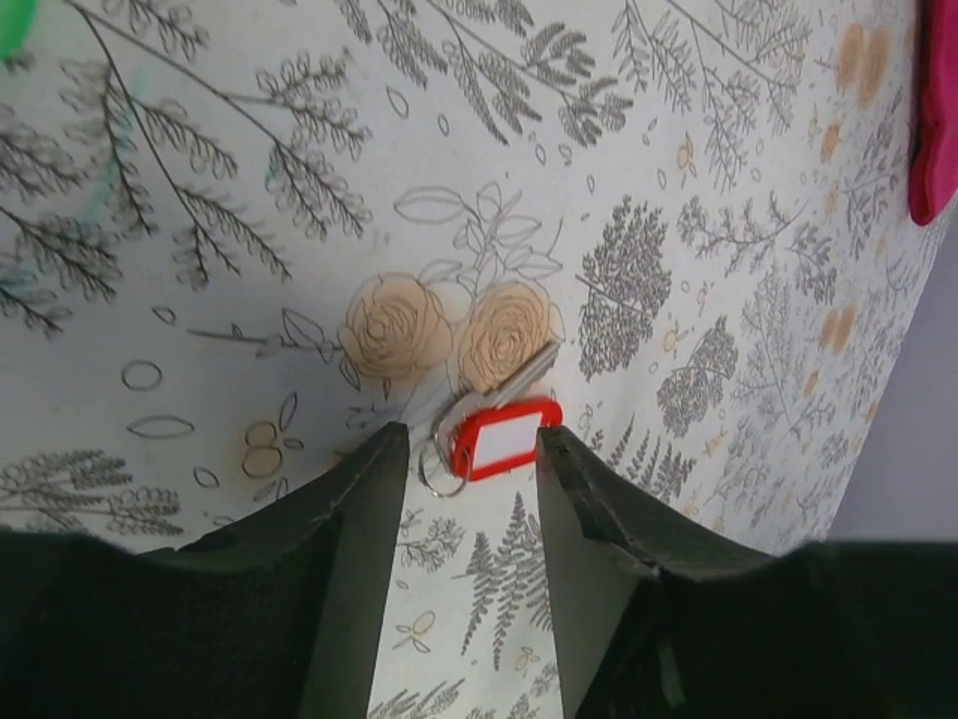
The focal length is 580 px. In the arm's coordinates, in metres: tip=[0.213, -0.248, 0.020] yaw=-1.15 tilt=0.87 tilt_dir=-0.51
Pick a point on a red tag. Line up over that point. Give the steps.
Red tag: pixel (497, 438)
Going straight down, the gripper lands at: (433, 421)
Gap right in the image ≈ 0.023 m
Gap up in the image ≈ -0.013 m
Image right, in the arm's axes = (cos(yaw), sin(yaw)) = (cos(-1.15), sin(-1.15)) = (0.408, -0.913)
Image up, in the arm's axes = (-sin(yaw), cos(yaw)) = (0.913, 0.408)
Move = gap right × image right + gap up × image up = 0.023 × (0.408, -0.913) + (-0.013) × (0.913, 0.408) = (-0.002, -0.026) m
Target = tip + move = (0.213, -0.248) + (-0.002, -0.026) = (0.211, -0.274) m
Distance to move = √((-0.002)² + (-0.026)²) = 0.026 m
Lined up before moving (within 0.02 m)? 0.026 ≥ 0.02, so no
